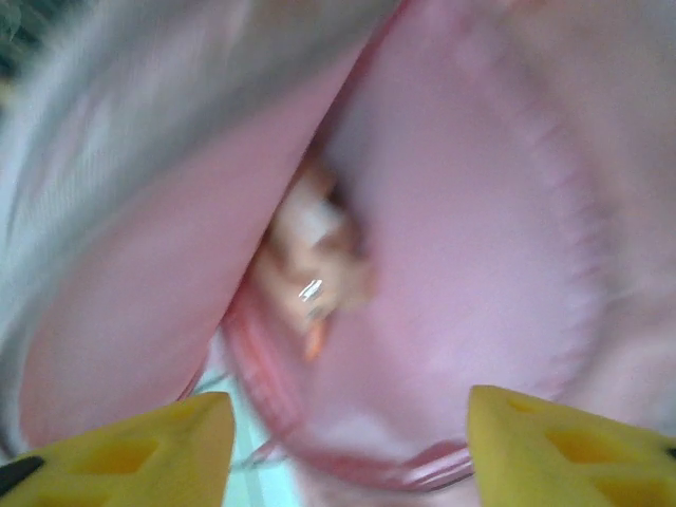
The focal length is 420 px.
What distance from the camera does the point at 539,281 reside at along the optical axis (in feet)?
0.587

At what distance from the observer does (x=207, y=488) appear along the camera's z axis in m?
0.079

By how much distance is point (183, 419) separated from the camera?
77 millimetres

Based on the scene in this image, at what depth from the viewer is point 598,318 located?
0.165 m

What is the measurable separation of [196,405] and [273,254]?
22.5cm

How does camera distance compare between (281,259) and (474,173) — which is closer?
(474,173)

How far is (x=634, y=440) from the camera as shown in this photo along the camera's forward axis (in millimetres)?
65

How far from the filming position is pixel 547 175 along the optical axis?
17.6 centimetres

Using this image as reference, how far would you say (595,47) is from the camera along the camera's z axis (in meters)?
0.166

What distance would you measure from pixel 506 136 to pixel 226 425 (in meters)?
0.166

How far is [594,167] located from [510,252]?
4.7 centimetres

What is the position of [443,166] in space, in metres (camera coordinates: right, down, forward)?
(0.053, -0.046, 0.208)

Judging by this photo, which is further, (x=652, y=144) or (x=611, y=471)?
(x=652, y=144)

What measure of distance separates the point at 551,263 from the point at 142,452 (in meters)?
0.166

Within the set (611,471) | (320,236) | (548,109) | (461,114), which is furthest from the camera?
(320,236)

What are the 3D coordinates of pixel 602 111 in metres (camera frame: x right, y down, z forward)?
(0.105, -0.058, 0.163)

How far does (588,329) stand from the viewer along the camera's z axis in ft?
0.550

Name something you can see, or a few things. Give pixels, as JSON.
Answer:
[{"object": "bag", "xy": [475, 265]}]
